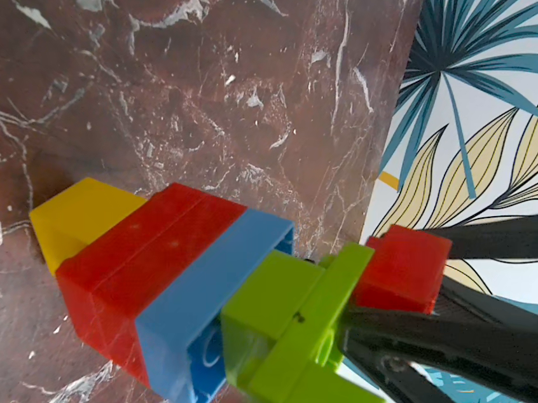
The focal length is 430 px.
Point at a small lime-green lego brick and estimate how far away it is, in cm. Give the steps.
Position in the image: (259, 312)
Edges: (224, 361), (297, 259)
Span in pixels = sqrt((297 - 224)^2 + (361 - 259)^2) = 125 px
Real span ≈ 3.7 cm
Depth = focal length * real span / span in pixels = 430 * 3.7 / 125 = 12.7 cm
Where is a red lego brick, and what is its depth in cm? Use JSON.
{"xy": [403, 275], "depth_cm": 13.5}
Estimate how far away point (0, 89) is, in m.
0.158
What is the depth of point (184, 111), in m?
0.249
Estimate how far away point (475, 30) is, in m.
0.664
